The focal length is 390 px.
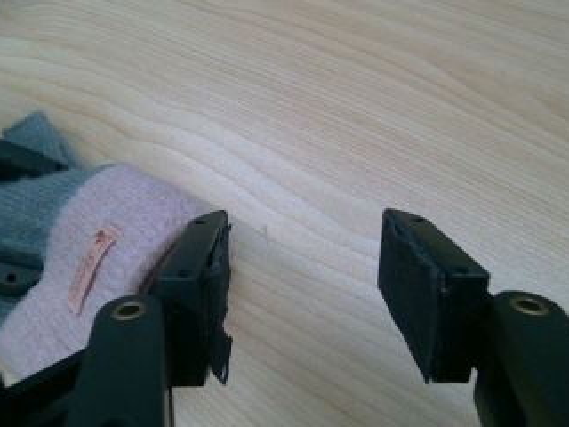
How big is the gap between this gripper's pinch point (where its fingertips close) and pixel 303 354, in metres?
0.059

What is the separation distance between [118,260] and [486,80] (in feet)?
0.650

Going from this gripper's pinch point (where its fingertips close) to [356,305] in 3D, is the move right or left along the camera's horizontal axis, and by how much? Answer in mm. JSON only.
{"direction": "right", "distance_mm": 23}

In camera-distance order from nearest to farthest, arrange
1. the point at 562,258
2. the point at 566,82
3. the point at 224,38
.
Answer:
the point at 562,258
the point at 566,82
the point at 224,38

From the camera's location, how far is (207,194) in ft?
0.604

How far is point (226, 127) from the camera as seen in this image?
203 millimetres

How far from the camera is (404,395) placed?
138mm

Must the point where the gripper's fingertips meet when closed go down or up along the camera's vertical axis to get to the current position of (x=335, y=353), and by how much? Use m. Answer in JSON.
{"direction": "down", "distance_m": 0.046}

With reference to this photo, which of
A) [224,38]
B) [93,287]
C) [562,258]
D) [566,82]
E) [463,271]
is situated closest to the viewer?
[463,271]

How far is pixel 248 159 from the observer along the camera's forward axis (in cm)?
19.2

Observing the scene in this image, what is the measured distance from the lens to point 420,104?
0.201m

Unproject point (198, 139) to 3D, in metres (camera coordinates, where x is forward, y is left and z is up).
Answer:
(0.201, 0.045, 0.039)

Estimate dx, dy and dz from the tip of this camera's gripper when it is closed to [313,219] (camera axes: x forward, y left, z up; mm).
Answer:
(62, -8, 4)

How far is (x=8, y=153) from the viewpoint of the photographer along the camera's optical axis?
0.156 metres

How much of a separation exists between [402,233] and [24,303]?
0.443 feet

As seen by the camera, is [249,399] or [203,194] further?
[203,194]

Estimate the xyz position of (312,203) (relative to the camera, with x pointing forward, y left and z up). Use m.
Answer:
(0.178, -0.013, 0.004)

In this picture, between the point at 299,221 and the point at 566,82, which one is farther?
the point at 566,82

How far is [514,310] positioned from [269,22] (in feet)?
0.745

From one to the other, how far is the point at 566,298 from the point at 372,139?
0.340 ft

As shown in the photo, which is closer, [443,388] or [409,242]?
[409,242]

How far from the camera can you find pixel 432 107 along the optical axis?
0.654 feet

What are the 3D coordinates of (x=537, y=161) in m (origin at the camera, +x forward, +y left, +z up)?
(0.180, -0.116, 0.024)

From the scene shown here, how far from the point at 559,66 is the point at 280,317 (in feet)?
0.637

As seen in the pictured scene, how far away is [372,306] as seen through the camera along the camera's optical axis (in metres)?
0.154

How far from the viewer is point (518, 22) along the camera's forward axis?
0.223m

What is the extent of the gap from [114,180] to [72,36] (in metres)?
0.162
